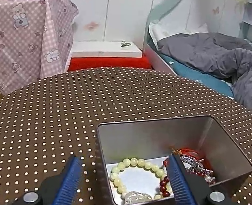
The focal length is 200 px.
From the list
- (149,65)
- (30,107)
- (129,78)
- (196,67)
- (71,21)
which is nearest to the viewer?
(30,107)

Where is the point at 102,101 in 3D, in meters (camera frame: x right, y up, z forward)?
(-0.041, 0.002, 0.352)

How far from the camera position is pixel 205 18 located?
1792 mm

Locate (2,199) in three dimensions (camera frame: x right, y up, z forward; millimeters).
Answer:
(-133, -103, 169)

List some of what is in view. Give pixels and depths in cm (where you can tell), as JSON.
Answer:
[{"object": "open metal tin", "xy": [230, 164], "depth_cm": 19.4}, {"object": "dotted round table", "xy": [31, 134], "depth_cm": 26.1}, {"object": "pale green bead bracelet", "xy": [139, 164]}]

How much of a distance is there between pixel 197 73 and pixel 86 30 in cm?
99.7

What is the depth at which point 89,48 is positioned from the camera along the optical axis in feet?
5.020

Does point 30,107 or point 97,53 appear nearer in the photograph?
point 30,107

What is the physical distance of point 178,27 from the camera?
179.0 cm

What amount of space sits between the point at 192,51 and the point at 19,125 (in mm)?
1332

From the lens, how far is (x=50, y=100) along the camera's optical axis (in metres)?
0.337

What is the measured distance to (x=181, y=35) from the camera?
157.5cm

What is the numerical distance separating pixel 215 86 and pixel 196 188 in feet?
3.832

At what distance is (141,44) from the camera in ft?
6.031

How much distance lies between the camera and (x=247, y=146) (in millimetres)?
289

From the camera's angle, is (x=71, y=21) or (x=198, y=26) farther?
(x=198, y=26)

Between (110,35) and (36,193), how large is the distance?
177.8 centimetres

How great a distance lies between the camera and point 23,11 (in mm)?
837
